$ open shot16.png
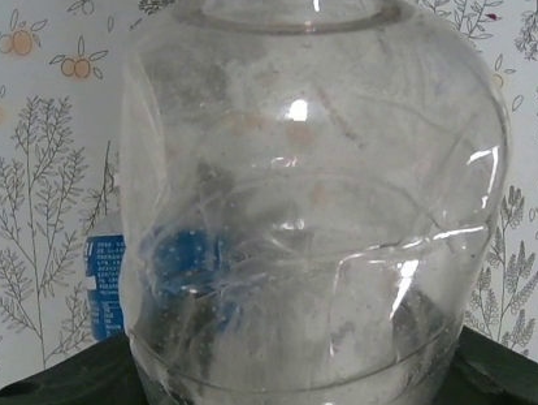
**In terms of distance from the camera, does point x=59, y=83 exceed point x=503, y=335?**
yes

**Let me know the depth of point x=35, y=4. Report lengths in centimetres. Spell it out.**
twenty-eight centimetres

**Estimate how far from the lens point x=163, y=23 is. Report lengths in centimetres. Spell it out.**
twenty-eight centimetres

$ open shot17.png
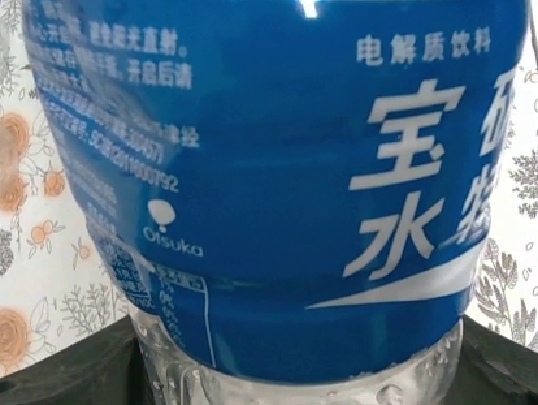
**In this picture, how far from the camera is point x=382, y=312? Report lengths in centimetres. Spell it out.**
seven centimetres

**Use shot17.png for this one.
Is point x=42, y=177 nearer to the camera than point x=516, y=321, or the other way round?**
point x=516, y=321

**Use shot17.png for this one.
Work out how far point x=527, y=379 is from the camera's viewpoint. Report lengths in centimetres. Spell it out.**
eight centimetres

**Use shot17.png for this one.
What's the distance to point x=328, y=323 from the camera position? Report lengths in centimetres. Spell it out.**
six centimetres

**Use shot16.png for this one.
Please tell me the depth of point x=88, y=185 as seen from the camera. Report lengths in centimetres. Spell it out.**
twenty-eight centimetres

